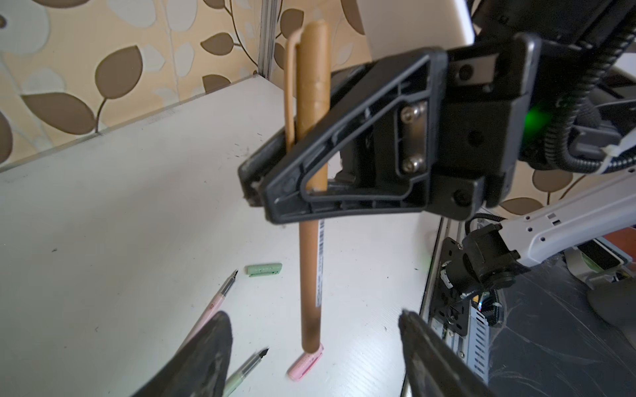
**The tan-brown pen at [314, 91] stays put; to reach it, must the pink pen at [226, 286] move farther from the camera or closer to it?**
closer

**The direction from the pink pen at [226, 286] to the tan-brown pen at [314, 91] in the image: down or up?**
up

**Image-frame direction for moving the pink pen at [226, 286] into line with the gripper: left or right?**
right

